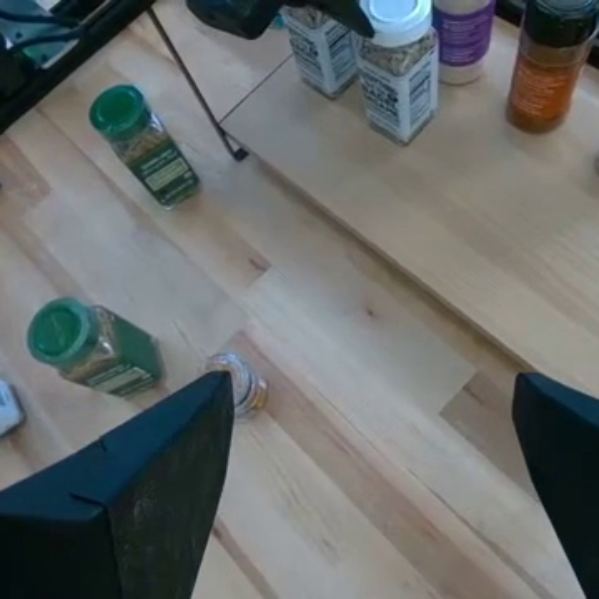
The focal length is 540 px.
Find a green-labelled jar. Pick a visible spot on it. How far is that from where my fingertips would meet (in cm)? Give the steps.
Where the fingertips would meet: at (377, 394), depth ≈ 10.9 cm
Green-labelled jar: at (100, 350), depth ≈ 35.2 cm
Forward = object depth - fingertip depth = 35.2 - 10.9 = 24.3 cm
Right of the fingertips ≈ -15.7 cm
Down from the fingertips ≈ 1.3 cm
Distance = sqrt(forward^2 + right^2 + down^2) = sqrt(24.3^2 + (-15.7)^2 + 1.3^2) = 29.0 cm
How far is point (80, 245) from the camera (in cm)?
49.6
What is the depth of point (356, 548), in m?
0.366
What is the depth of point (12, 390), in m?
0.456
